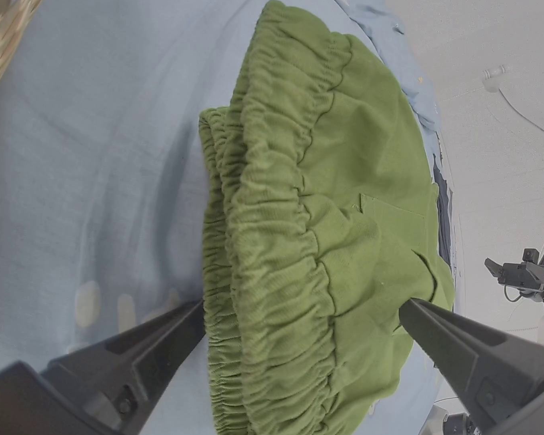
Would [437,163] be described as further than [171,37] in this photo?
Yes

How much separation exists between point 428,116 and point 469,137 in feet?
1.546

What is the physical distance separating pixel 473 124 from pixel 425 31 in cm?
83.6

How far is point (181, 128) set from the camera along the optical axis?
8.3 cm

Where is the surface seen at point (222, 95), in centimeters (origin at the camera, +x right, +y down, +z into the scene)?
(-2.8, -6.3, 9.8)

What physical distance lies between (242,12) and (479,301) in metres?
1.127

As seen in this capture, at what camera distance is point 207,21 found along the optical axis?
9.4 cm

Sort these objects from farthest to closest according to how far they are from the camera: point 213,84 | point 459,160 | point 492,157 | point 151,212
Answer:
point 459,160 → point 492,157 → point 213,84 → point 151,212

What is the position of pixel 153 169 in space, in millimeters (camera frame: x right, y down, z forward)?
(-46, -17, 74)

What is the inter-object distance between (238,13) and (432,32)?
173.4 centimetres

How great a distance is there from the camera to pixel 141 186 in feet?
0.232

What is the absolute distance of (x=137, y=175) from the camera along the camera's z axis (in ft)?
0.230

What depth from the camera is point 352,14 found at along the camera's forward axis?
280 mm

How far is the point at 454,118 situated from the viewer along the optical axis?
0.767 meters

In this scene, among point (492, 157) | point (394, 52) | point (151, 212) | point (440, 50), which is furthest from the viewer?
point (440, 50)

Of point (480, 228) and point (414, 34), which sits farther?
point (414, 34)

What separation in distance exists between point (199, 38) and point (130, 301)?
130mm

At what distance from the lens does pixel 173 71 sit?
0.081 meters

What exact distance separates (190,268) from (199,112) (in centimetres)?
6.9

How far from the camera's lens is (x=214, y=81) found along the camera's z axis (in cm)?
9.5

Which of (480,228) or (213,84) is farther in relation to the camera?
(480,228)

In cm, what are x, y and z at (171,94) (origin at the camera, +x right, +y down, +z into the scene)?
(-4.7, -5.3, 8.0)

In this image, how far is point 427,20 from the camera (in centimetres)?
76.1
